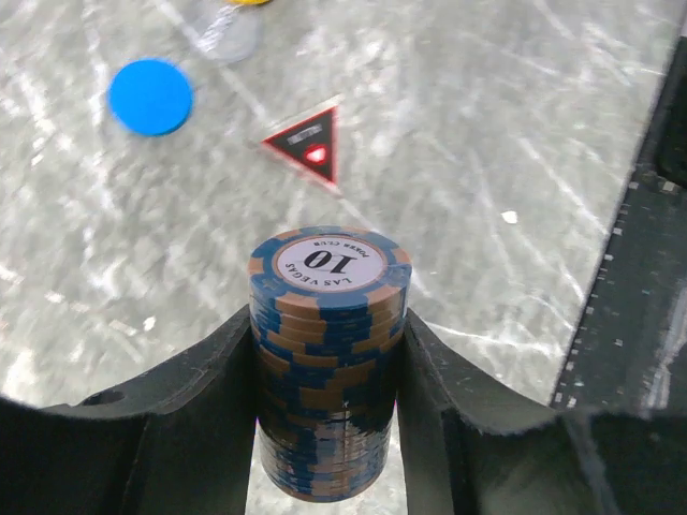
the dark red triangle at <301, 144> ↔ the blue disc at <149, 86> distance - 4.0in.
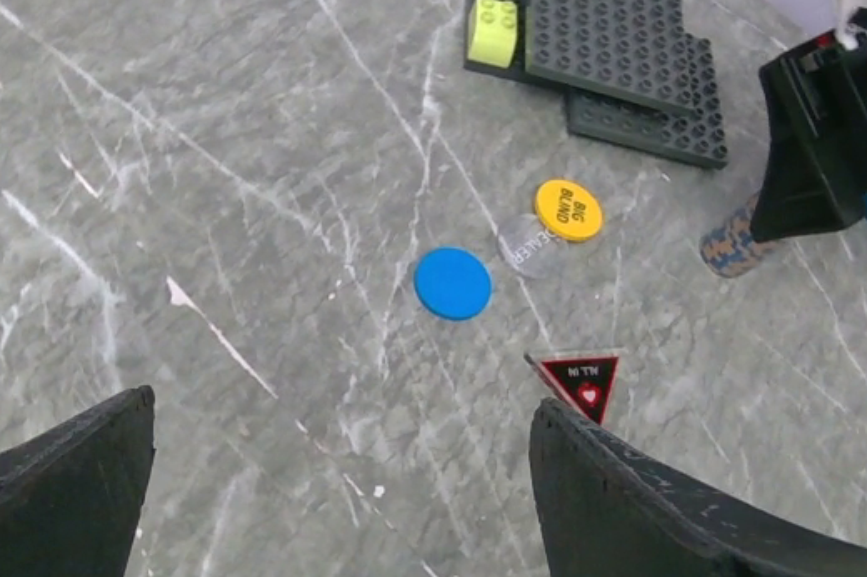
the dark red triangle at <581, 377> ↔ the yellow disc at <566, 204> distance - 5.0in.
